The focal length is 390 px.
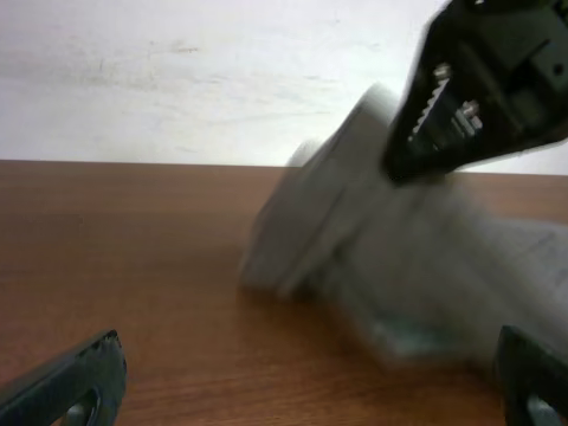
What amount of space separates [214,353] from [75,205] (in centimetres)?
29.4

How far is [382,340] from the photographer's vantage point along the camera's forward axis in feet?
1.06

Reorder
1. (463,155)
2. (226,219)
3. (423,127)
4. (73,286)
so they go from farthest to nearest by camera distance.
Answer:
(226,219) → (73,286) → (423,127) → (463,155)

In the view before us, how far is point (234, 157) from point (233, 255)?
0.24 meters

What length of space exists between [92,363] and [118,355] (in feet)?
0.04

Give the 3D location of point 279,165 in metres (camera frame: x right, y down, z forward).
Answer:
(-0.006, -0.080, 0.643)

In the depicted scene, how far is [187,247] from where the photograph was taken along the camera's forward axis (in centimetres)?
42.8

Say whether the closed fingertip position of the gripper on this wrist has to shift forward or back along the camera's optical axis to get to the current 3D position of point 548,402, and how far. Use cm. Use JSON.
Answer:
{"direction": "back", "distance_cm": 2.3}

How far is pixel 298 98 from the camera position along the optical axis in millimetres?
593

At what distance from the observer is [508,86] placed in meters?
0.14

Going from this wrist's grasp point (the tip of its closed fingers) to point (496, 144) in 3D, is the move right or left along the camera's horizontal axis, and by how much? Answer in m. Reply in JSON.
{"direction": "right", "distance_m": 0.082}

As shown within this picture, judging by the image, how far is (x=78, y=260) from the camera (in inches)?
15.63

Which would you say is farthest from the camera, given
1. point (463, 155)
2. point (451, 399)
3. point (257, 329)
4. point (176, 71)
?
point (176, 71)

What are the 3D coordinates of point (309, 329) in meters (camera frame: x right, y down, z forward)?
(0.023, 0.103, 0.338)

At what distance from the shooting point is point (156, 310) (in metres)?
0.34

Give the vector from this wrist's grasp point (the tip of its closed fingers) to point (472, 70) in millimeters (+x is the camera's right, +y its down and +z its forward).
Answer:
(72, -93, 58)

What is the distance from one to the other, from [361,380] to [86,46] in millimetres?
528

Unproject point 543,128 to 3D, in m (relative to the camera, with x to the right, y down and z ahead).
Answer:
(0.099, -0.032, 0.138)

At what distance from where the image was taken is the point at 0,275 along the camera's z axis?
371mm

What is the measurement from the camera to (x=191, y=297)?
1.189 ft

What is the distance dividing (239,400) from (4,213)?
365 millimetres

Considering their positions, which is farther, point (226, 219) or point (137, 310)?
point (226, 219)

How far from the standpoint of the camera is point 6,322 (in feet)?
1.06

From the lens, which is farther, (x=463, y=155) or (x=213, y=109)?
(x=213, y=109)

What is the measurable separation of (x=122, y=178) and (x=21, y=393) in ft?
1.74

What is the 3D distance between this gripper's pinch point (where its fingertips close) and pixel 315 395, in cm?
21.3
